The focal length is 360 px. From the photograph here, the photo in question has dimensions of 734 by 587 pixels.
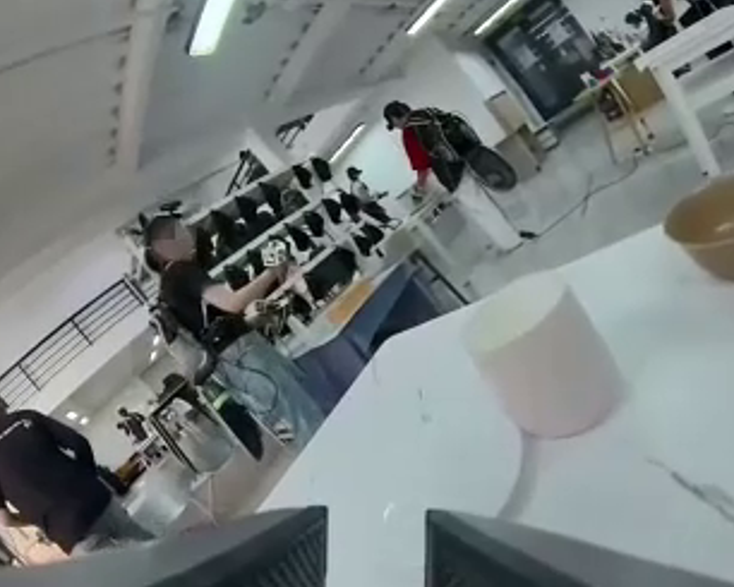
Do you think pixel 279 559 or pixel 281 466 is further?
pixel 281 466

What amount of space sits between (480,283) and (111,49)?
123.89 inches

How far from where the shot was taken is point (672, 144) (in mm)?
2267

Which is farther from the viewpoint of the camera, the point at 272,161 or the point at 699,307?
the point at 272,161

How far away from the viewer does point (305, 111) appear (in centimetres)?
438.0

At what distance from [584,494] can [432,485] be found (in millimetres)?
129

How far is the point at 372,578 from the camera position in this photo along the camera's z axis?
22.0 centimetres

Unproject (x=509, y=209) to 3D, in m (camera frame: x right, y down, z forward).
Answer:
(1.214, -0.734, 2.973)

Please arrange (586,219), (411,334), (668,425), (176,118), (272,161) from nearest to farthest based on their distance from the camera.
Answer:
(668,425)
(411,334)
(586,219)
(176,118)
(272,161)

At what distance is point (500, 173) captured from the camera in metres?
2.737

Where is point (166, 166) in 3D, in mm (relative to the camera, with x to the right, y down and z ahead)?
(-1890, -1237, 3155)

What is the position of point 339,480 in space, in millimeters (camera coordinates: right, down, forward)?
(-32, 211, 376)

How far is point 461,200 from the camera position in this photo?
2.909 m

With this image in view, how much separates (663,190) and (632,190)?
326mm

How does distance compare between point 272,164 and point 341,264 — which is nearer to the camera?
point 341,264

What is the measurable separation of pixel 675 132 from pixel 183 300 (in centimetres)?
374.8

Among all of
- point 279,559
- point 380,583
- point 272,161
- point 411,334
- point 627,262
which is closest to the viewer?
point 279,559

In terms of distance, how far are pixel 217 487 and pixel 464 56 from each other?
19.588ft

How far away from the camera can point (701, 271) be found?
236mm

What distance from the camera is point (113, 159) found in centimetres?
277.3

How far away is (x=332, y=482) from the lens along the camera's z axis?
0.384 meters

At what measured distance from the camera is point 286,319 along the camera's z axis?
2.091m

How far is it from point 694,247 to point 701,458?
0.157m
